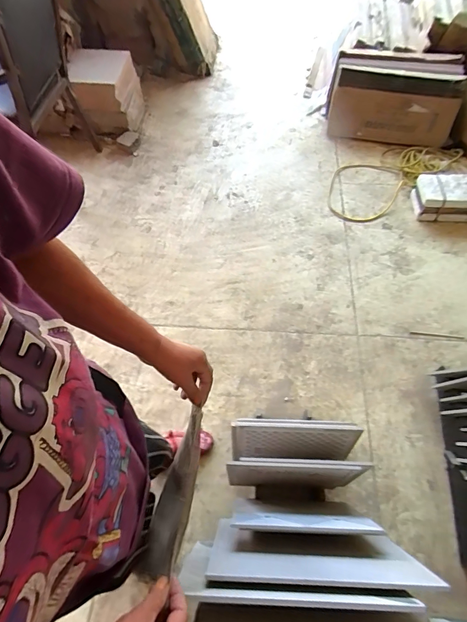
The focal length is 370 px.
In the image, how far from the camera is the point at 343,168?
1.970 m

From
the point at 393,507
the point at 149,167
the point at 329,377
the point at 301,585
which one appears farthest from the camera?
the point at 149,167

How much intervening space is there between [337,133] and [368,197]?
617 millimetres

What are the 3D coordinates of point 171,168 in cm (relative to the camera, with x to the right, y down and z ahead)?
(-36.3, -83.3, 216.0)

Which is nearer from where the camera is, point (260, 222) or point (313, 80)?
point (260, 222)

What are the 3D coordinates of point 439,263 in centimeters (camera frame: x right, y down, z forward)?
(91.0, -21.0, 162.8)

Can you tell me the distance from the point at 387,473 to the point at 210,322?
0.848 meters

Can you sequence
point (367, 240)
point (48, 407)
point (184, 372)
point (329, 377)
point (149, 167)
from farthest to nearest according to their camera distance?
point (149, 167), point (367, 240), point (329, 377), point (184, 372), point (48, 407)

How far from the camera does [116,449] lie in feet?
1.271

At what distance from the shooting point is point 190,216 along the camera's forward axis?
1.930 meters

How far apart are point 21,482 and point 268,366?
1260 mm

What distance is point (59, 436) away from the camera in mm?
232

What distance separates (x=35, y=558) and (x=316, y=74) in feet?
9.413

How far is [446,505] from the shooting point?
3.852 ft

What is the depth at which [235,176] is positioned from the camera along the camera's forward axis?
2076 millimetres

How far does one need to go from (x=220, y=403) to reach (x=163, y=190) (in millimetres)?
1263

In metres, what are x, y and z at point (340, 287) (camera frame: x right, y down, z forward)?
(0.460, -0.103, 1.593)

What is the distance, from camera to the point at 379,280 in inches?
63.10

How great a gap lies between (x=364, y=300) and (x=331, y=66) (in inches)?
65.41

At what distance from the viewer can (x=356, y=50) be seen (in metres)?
1.973

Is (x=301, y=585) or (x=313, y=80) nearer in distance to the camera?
(x=301, y=585)

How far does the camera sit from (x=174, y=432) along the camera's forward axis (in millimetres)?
1302

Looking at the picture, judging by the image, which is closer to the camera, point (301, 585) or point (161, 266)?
point (301, 585)
